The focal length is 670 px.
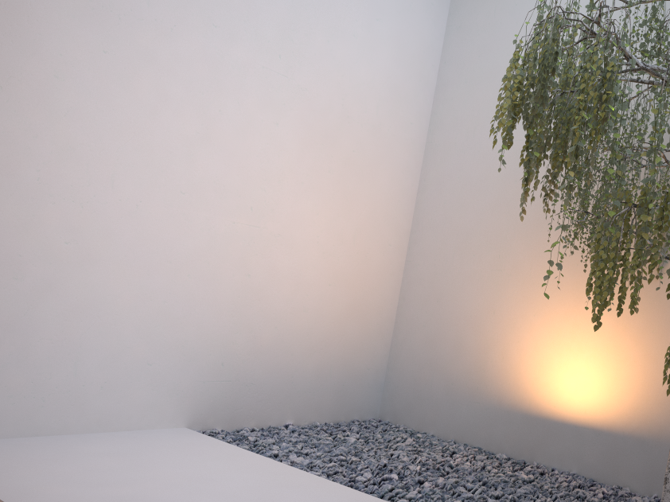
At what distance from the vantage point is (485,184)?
448 cm

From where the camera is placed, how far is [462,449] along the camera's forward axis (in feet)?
13.3

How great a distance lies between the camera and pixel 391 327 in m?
4.85

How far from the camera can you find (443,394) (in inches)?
175

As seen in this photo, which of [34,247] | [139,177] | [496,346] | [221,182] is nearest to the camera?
[34,247]

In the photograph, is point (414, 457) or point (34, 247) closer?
point (34, 247)

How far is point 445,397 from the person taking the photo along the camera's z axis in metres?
4.43

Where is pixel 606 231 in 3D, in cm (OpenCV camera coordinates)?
(96, -8, 228)

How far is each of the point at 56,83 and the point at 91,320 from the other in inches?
41.6

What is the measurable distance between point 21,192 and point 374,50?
2.25 metres

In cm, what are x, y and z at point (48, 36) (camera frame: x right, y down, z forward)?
(-118, -90, 330)

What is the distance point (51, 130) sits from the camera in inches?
131

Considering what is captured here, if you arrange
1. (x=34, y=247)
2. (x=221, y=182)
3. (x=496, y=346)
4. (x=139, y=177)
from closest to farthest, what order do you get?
1. (x=34, y=247)
2. (x=139, y=177)
3. (x=221, y=182)
4. (x=496, y=346)

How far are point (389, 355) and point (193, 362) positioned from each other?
4.94 ft

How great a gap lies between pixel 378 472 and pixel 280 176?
5.93ft

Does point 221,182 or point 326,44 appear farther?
point 326,44

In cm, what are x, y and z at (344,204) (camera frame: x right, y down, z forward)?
(6, -30, 447)

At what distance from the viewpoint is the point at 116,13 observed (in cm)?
348

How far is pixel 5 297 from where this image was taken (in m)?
3.26

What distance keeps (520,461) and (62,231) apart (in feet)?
8.88

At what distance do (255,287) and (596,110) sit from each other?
2361mm

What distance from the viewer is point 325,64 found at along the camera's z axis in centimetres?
429
